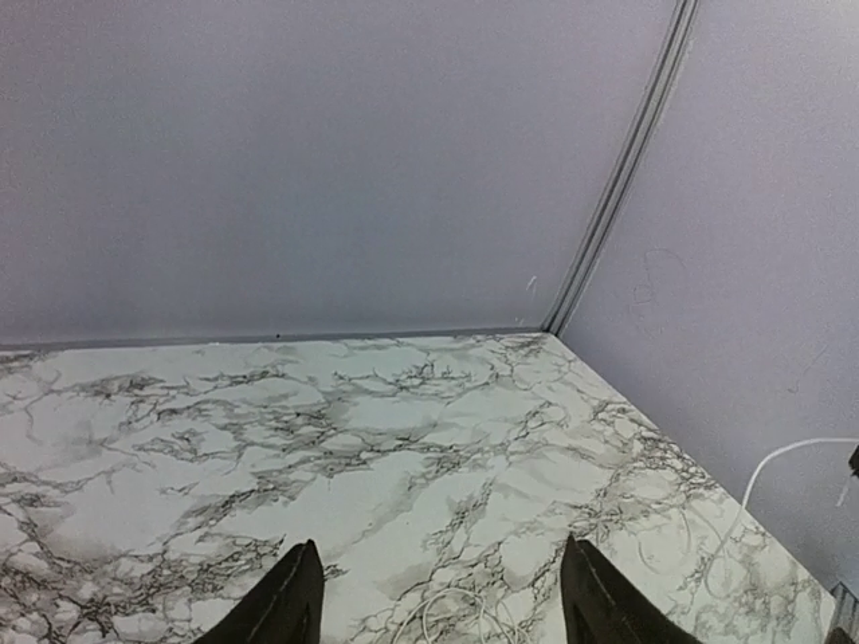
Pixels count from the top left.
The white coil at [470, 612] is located 28.3 centimeters from the end effector's fingertips.
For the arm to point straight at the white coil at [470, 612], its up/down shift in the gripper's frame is 25.0 centimeters down.
